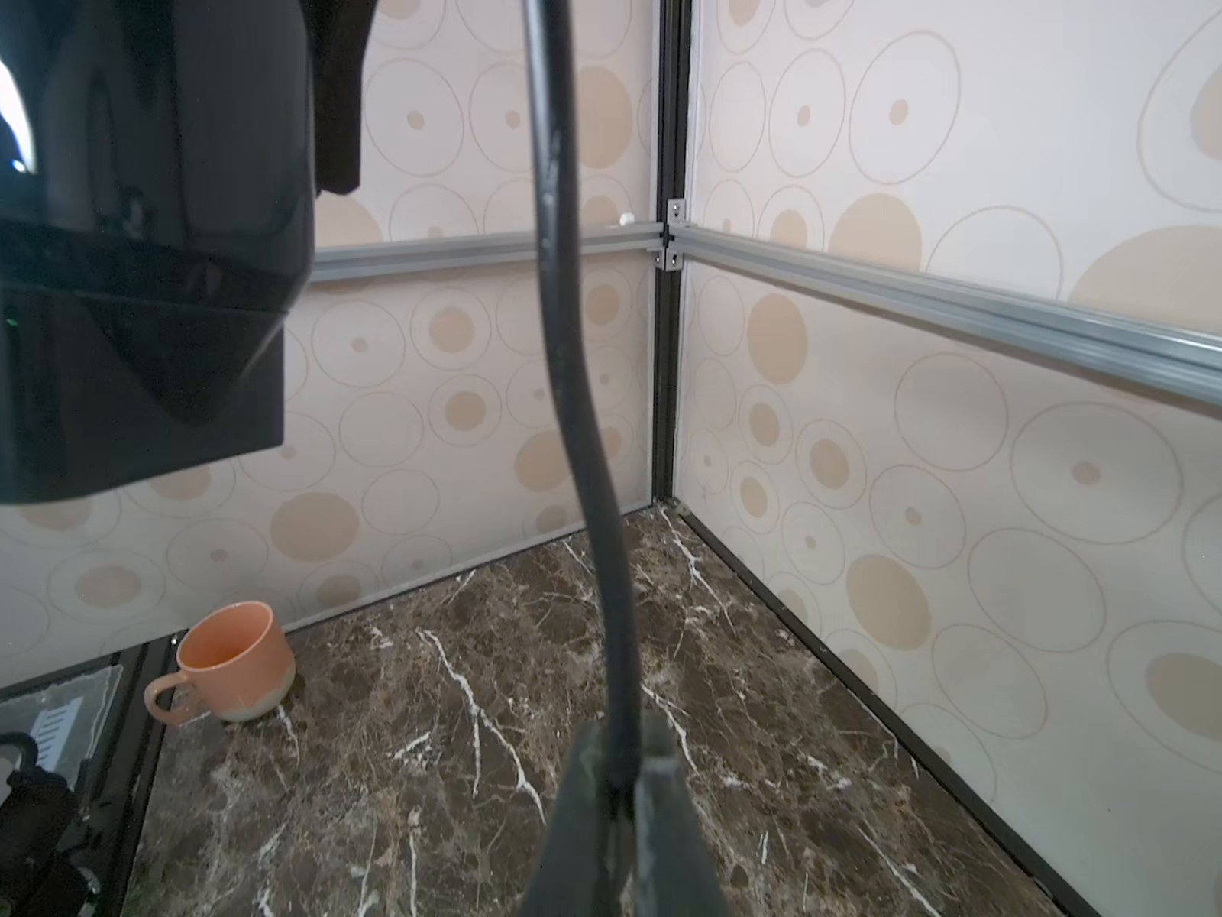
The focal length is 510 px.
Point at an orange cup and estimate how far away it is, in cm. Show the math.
Pixel: (238, 666)
Endpoints: (194, 626), (239, 720)
Apparent size = √((239 − 194)² + (720 − 626)²) = 104 px
Physical size ≈ 10.8 cm
Distance = focal length × physical size / apparent size = 510 × 10.8 / 104 = 53.0 cm
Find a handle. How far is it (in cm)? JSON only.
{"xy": [172, 717], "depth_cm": 53.6}
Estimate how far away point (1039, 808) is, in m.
0.478
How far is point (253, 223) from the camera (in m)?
0.107
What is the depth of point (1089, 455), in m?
0.383
